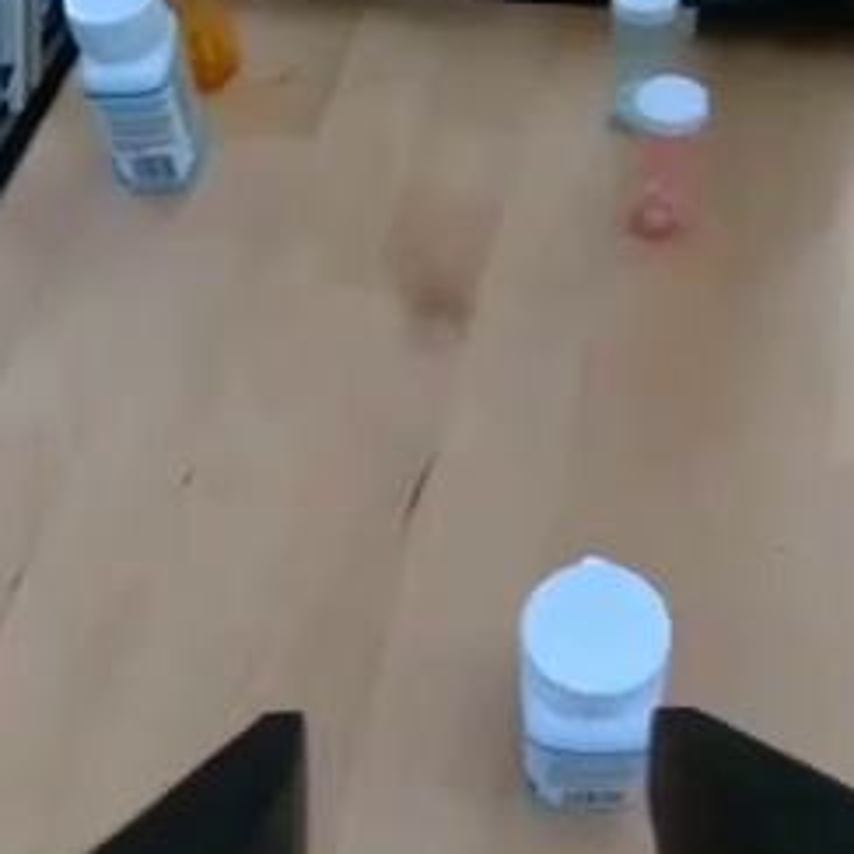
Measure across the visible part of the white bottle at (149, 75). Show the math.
Physical span: about 4.2 cm
Endpoints: (86, 92), (184, 66)
Span in pixels = sqrt((184 - 86)^2 + (92 - 66)^2) = 101 px
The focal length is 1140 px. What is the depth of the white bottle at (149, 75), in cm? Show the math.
Depth = focal length * physical span / span in pixels = 1140 * 4.2 / 101 = 47.4 cm
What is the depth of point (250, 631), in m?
0.404
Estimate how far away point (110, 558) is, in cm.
42.6
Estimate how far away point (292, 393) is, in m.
0.454
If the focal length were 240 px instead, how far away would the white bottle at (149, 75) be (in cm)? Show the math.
Depth = focal length * physical span / span in pixels = 240 * 4.2 / 101 = 10.0 cm
